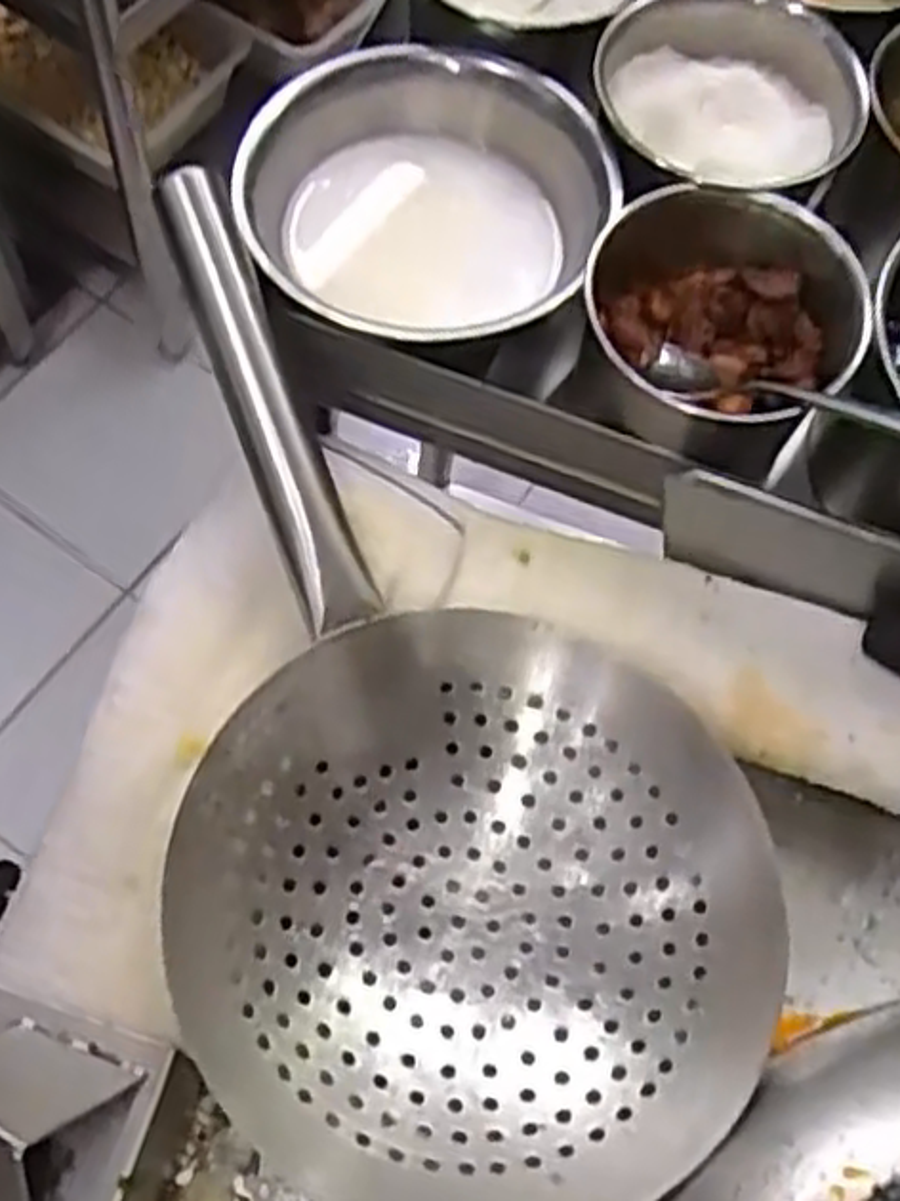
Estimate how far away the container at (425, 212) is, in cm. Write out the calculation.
Endpoints: (229, 191), (622, 191)
True span ≈ 19.4 cm
Apparent span = 622 - 229 = 393 px
Focal length ≈ 1200 px
Distance = focal length × true span / apparent span = 1200 × 19.4 / 393 = 59.2 cm
